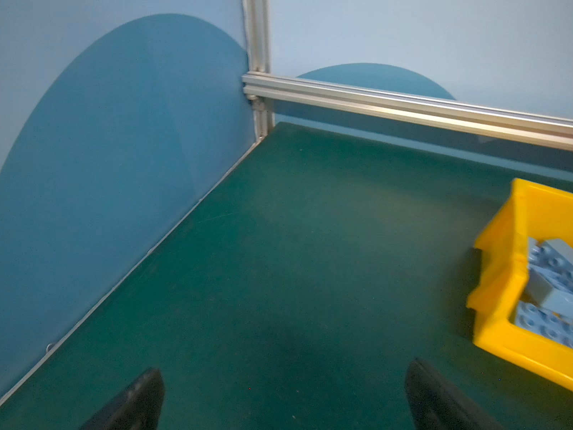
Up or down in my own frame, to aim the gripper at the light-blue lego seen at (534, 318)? To aim directly at the light-blue lego seen at (534, 318), the end effector must shift, in its own frame, down.
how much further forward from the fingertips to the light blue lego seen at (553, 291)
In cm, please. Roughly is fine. The light blue lego seen at (553, 291) is 11 centimeters ahead.
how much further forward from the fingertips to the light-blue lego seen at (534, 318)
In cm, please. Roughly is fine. The light-blue lego seen at (534, 318) is 11 centimeters ahead.
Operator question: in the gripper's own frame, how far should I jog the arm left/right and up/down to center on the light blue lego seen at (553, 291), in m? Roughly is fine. The alignment correction needed for the light blue lego seen at (553, 291) in the end effector's frame is 0.26 meters to the right and 0.06 meters down.
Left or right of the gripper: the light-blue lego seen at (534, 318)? The light-blue lego seen at (534, 318)? right.
